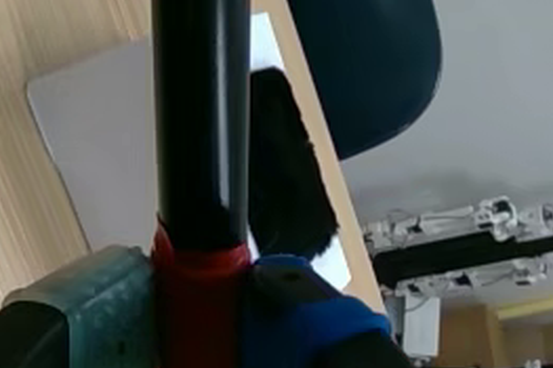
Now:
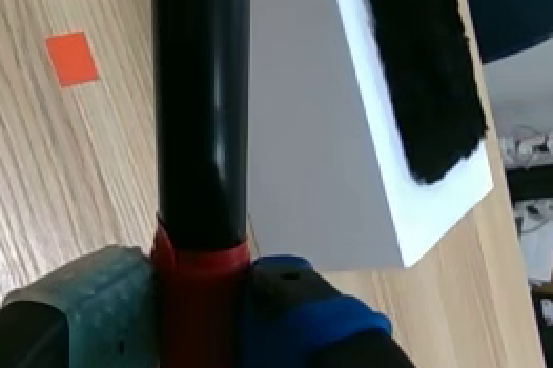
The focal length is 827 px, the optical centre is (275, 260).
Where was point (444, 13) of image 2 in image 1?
[287, 123]
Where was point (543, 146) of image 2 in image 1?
[416, 227]
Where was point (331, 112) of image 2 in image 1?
hidden
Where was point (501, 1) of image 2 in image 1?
[352, 102]
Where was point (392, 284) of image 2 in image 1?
out of view
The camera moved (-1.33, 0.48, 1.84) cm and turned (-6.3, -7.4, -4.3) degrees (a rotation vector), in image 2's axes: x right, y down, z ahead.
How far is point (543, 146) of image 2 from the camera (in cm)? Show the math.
Match in image 1: (416, 227)
Lens distortion: small
With the camera's turn undone = (416, 227) rotated by (6.3, 7.4, 4.3) degrees = (537, 148)
Shift in x = 537 - 543 = -6 px, too small to triangulate
Depth ≈ 187.6 cm
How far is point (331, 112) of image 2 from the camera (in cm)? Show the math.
Match in image 1: hidden, so can't triangulate
Depth ≈ 35.0 cm
